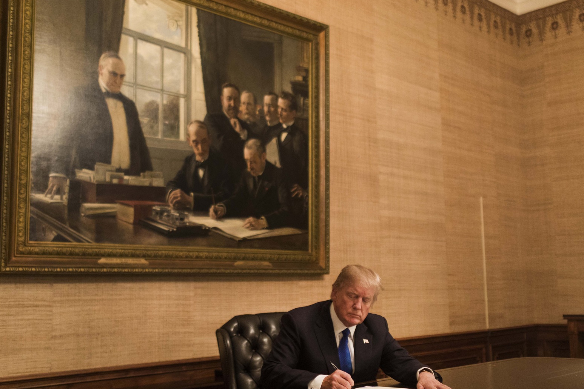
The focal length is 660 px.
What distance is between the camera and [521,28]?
24.3 feet

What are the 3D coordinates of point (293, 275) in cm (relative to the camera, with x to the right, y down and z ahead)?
(1, 59, 481)

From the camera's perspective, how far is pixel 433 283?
5908 mm

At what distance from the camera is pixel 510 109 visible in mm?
7133

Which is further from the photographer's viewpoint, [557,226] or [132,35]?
[557,226]

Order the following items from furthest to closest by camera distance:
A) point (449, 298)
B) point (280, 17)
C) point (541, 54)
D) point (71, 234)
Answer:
point (541, 54)
point (449, 298)
point (280, 17)
point (71, 234)

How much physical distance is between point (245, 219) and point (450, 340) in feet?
8.15

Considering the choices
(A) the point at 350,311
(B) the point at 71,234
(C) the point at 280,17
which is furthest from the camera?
(C) the point at 280,17

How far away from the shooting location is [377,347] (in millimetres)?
3161

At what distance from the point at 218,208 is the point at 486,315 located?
3.29m

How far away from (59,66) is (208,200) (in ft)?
3.97

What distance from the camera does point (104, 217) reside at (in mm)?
3832

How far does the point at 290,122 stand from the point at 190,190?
1053mm

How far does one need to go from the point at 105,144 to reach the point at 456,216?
11.8 ft

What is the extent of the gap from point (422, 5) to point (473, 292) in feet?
9.18

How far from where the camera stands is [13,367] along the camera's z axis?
350cm

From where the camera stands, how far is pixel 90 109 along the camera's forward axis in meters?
3.87

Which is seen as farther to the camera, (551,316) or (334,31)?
(551,316)

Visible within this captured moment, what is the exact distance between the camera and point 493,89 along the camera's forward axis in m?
6.96

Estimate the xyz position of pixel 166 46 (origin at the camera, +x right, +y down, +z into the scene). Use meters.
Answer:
(-0.80, -0.95, 4.27)

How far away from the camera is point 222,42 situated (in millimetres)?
4570

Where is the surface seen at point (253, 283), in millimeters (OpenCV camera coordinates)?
(-263, 615, 4595)
